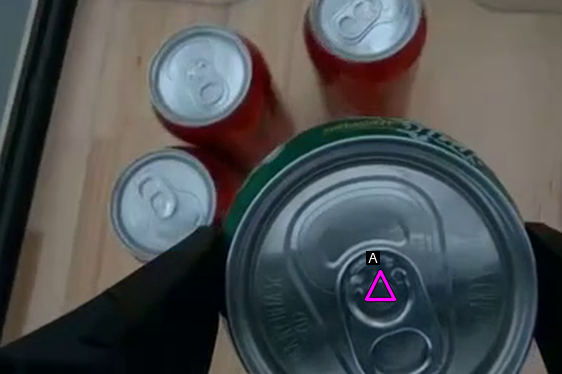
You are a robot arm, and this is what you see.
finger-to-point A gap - 0.9 inches.
